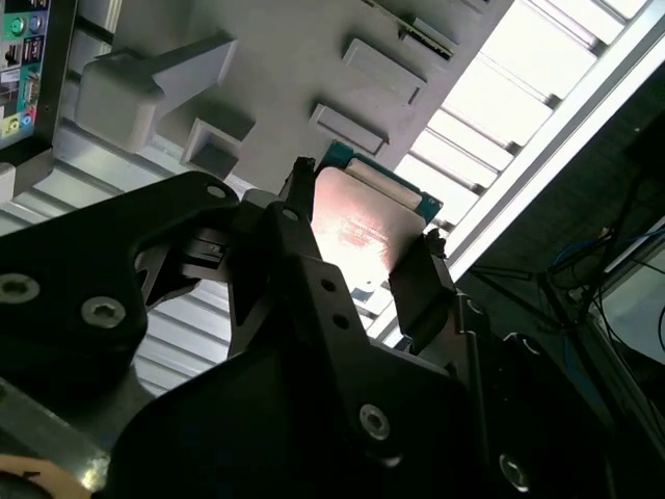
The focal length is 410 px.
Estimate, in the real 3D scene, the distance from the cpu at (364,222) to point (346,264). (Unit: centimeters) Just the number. 1.8
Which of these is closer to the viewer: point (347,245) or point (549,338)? point (347,245)
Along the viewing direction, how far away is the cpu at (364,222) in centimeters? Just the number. 14.5
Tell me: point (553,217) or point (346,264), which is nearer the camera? point (346,264)
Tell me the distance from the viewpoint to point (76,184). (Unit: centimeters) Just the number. 35.5
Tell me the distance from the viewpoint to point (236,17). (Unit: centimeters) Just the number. 26.8
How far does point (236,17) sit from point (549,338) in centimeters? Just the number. 155.4
